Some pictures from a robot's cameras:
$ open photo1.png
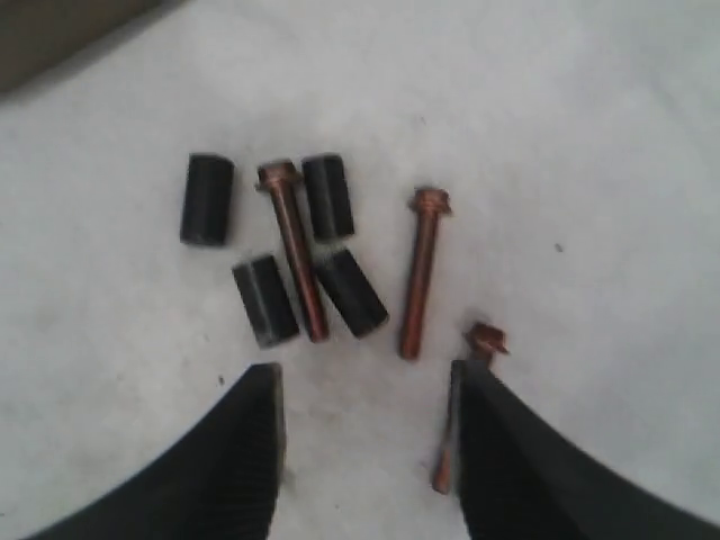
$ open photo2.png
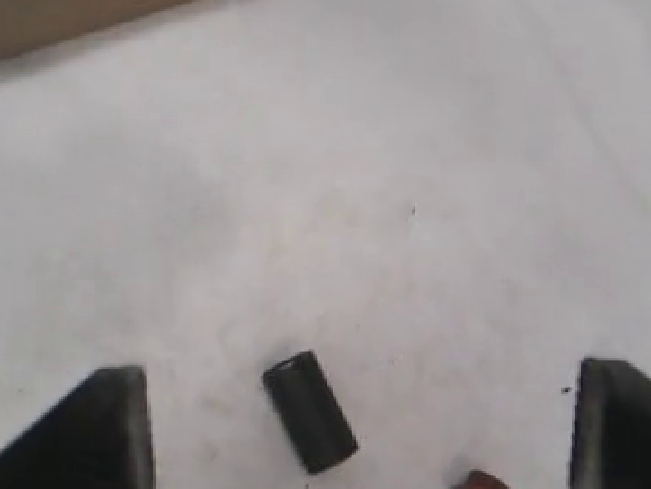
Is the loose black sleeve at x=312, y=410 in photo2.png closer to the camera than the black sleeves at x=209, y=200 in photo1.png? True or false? false
